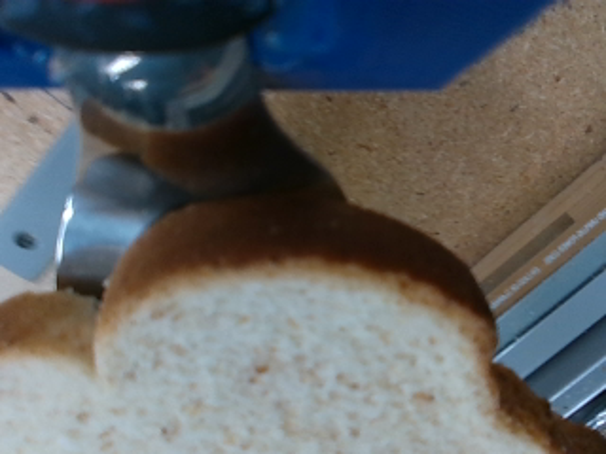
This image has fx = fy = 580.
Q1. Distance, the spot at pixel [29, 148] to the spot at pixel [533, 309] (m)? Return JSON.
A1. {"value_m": 0.210}

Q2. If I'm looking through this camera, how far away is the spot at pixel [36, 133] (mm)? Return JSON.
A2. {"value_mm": 243}

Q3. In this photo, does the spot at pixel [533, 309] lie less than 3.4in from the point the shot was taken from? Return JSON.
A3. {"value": false}

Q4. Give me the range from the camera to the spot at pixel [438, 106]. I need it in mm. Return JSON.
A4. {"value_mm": 241}

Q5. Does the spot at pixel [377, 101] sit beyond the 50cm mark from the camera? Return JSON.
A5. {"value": false}

